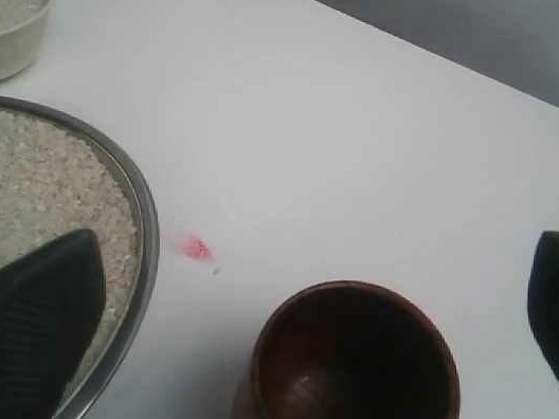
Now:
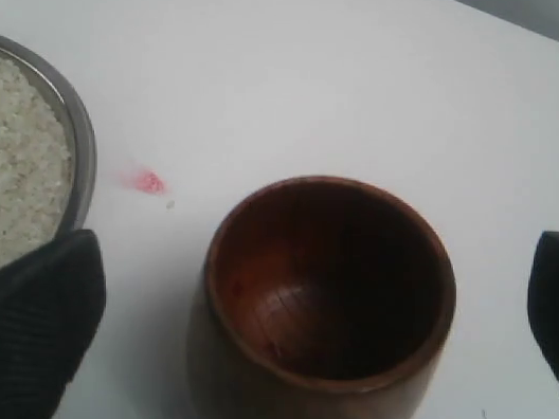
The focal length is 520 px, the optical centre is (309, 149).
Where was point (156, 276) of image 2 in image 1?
[205, 338]
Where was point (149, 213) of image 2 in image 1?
[198, 277]
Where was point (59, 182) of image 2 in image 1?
[128, 255]
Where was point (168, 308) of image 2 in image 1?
[216, 368]
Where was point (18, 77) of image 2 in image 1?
[89, 155]
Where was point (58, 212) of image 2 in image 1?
[129, 284]
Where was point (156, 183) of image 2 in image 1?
[203, 250]
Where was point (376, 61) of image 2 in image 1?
[397, 131]
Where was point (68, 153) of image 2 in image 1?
[134, 228]
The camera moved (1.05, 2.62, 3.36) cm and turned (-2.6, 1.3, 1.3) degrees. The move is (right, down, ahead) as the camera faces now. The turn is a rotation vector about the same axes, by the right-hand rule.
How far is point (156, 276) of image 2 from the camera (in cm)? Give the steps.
In image 1: (205, 338)
Lens distortion: small
Corrected for the turn = (205, 338) rotated by (2.6, -1.3, -1.3) degrees = (198, 315)
Disparity in x = 198 - 156 = 42 px
Pixels from centre = 198 - 309 = -111 px
Depth = (focal length * move right - pixels from centre * move ahead) / disparity = (520 * 1.05 - (-111) * 3.36) / 42 = (546 - (-372.96)) / 42 = 918.96 / 42 = 21.9 cm
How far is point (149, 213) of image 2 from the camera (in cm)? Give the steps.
In image 1: (198, 277)
Lens distortion: small
Corrected for the turn = (198, 277) rotated by (2.6, -1.3, -1.3) degrees = (189, 255)
Disparity in y = 255 - 213 = 42 px
Pixels from centre = 255 - 149 = 106 px
Depth = (focal length * move down - pixels from centre * move ahead) / disparity = (520 * 2.62 - 106 * 3.36) / 42 = (1362.4 - 356.16) / 42 = 1006.24 / 42 = 24.0 cm
